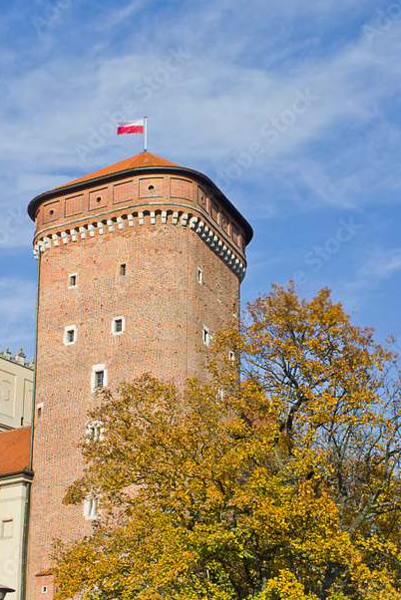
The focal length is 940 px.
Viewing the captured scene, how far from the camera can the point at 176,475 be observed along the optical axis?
77.4 ft

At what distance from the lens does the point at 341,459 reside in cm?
2440

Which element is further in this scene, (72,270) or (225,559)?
(72,270)

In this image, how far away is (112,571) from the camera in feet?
76.5

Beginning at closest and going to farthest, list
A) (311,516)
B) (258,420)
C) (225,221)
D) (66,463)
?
(311,516), (258,420), (66,463), (225,221)

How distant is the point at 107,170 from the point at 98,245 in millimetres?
4447

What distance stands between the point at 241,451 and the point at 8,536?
18.7 meters

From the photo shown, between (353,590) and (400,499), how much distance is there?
2.59 m

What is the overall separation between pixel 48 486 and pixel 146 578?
16.7m

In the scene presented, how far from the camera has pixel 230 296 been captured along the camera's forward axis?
43752mm

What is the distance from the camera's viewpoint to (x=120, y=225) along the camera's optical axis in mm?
40423

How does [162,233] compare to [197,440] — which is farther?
[162,233]

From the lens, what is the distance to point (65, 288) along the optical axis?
134 ft

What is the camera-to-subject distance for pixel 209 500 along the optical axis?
72.7ft

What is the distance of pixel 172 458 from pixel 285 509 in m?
3.68

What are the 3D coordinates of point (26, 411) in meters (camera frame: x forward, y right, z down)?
(55.58, -10.29, 6.58)

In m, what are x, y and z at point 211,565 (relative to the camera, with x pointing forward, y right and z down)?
(22.33, 0.27, 6.30)

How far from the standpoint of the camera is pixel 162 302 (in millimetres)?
38449

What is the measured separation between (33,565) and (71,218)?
14.9 metres

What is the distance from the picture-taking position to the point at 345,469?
968 inches

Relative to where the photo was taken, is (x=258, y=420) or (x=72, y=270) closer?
(x=258, y=420)

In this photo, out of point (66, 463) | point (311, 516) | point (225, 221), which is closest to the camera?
point (311, 516)

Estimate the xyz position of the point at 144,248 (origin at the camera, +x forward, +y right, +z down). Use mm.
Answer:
(39648, -2369, -2155)
